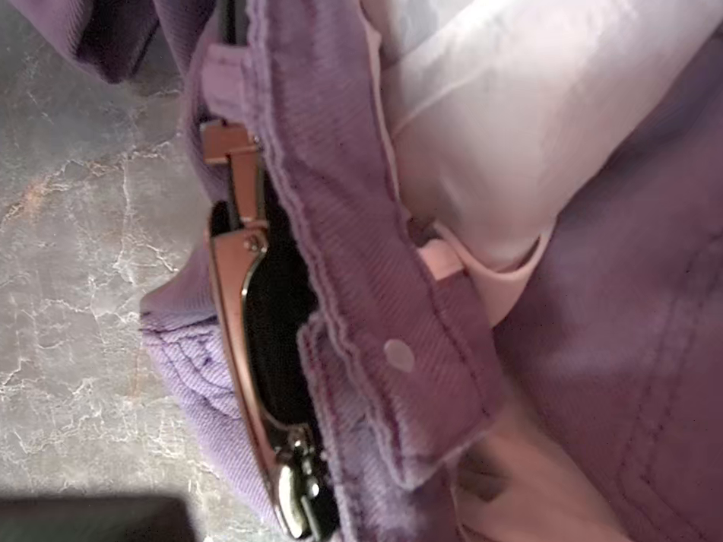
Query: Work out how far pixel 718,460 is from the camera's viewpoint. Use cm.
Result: approx. 11.5 centimeters
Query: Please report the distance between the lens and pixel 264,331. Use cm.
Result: approx. 11.4 centimeters
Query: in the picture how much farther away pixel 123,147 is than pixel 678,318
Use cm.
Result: approx. 12.5 centimeters
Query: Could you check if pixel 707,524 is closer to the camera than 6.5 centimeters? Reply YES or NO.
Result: NO
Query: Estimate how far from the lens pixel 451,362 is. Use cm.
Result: approx. 10.9 centimeters
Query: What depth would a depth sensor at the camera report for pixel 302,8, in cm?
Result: approx. 10.6 centimeters
